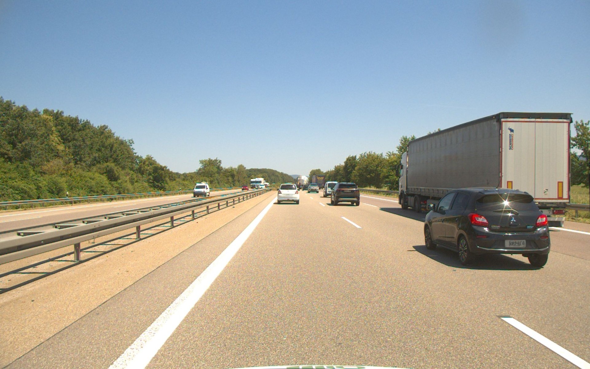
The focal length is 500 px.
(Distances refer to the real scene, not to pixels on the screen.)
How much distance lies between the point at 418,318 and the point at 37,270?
673cm

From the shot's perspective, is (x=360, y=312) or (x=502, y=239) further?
(x=502, y=239)

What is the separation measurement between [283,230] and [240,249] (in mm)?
4967

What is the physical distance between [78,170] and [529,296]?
70592 millimetres

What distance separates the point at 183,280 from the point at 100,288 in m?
1.25

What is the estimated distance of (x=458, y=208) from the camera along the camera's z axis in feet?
34.8

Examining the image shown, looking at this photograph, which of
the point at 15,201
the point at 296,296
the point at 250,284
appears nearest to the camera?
the point at 296,296

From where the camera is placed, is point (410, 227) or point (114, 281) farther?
point (410, 227)

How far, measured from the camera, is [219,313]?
5.89 metres

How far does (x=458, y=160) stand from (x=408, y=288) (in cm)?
1558

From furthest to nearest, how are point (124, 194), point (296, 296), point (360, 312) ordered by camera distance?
point (124, 194)
point (296, 296)
point (360, 312)

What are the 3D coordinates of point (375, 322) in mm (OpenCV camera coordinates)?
(846, 1502, 5560)

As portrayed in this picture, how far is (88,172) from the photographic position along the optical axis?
233 ft

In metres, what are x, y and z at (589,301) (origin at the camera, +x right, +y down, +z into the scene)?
(3.88, 1.54, 6.66)

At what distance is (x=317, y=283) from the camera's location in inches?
304

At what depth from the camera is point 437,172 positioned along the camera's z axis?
25086mm

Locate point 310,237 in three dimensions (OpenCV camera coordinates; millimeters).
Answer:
(311, 1543, 14433)

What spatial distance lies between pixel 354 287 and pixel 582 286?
140 inches

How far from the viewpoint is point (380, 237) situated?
1440 centimetres

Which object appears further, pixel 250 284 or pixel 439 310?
pixel 250 284

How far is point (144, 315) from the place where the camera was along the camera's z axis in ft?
18.9

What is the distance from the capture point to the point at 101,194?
215 feet

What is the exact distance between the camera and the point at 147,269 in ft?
29.3
